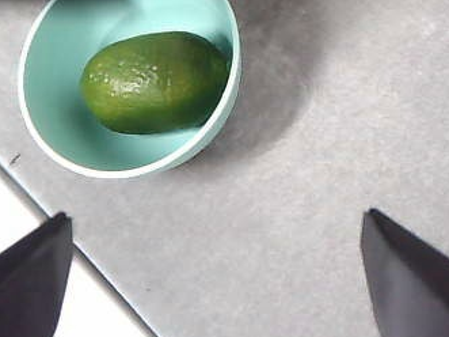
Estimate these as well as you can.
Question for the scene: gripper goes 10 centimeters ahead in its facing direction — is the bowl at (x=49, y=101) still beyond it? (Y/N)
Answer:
Y
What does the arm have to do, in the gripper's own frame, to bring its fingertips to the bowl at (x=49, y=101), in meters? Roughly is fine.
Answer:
Shift 0.09 meters left, 0.06 meters down and 0.20 meters forward.
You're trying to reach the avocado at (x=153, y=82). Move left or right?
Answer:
I'm going with left.
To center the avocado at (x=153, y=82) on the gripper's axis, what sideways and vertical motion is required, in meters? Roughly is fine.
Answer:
You'd move 0.03 meters left and 0.04 meters down.
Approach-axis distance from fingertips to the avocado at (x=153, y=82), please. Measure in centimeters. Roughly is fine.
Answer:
Approx. 18 centimeters.
